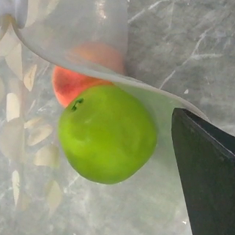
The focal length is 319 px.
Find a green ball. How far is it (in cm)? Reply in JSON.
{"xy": [107, 133], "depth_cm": 23.5}
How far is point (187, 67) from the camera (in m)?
0.32
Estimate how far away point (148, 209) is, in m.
0.33
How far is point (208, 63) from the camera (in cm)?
31.1
